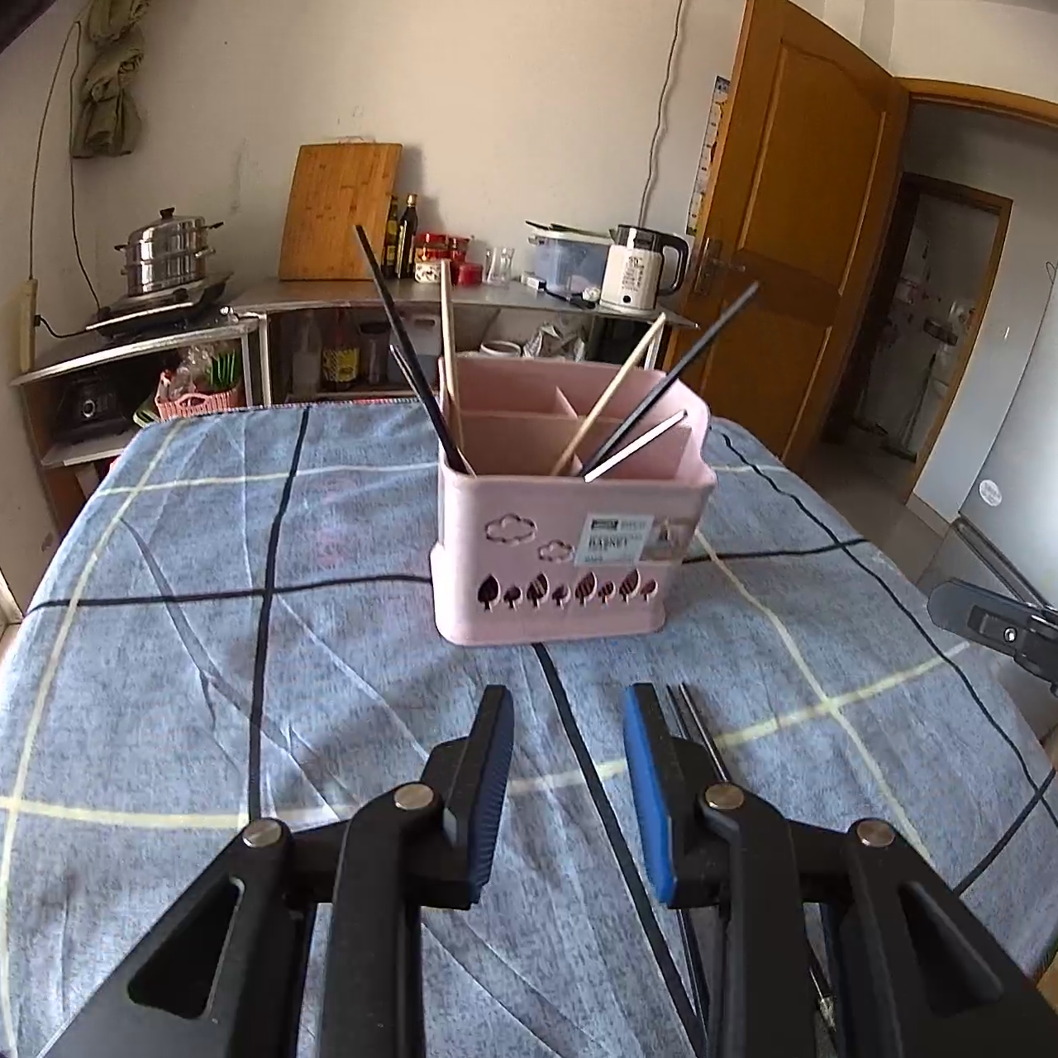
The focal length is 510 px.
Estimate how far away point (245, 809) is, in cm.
18.0
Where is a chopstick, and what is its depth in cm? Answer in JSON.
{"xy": [625, 371], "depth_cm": 27.6}
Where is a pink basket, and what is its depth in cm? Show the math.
Pixel: (538, 557)
Edge pixels: (438, 498), (701, 515)
Size in the image = sqrt((701 - 438)**2 + (515 - 498)**2) = 264 px
Physical size ~ 14.1 cm
Depth = focal length * physical size / size in the image = 510 * 14.1 / 264 = 27.2 cm
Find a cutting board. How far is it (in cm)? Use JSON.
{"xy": [340, 180], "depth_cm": 102.5}
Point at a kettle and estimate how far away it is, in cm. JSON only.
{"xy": [635, 266], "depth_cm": 112.2}
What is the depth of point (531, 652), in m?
0.29
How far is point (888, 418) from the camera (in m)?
3.23
